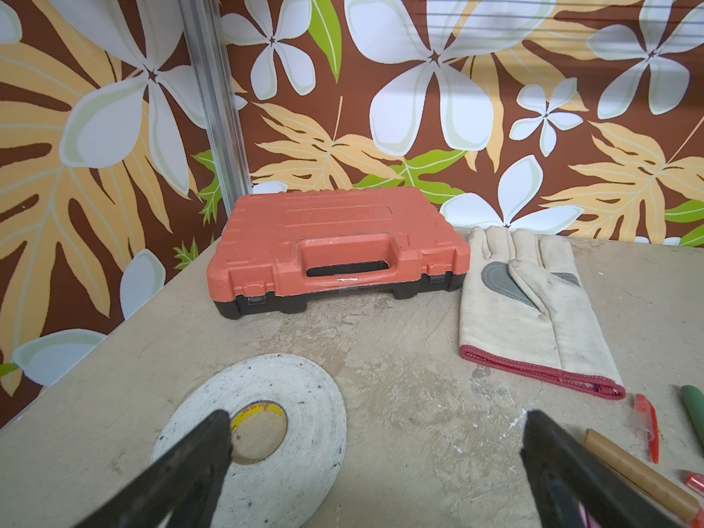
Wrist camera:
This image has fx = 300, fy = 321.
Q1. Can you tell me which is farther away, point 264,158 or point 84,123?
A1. point 264,158

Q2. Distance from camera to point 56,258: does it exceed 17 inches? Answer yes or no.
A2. no

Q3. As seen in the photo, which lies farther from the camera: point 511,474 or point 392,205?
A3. point 392,205

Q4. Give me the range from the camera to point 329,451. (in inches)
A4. 7.7 inches

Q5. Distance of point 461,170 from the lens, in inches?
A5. 18.1 inches

